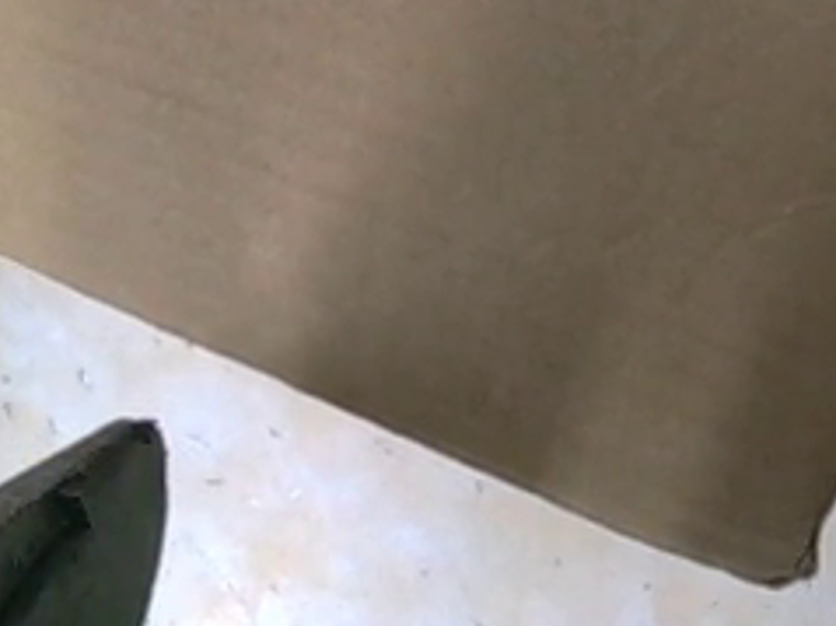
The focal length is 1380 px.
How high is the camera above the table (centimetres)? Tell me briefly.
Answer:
The camera is 20.1 cm above the table.
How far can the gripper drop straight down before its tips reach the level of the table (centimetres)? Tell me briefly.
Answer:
The tool tip's height over the table is 7.5 cm.
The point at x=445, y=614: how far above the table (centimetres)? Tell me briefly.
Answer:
Relative to the table, the height of the point at x=445, y=614 is 0.0 cm.
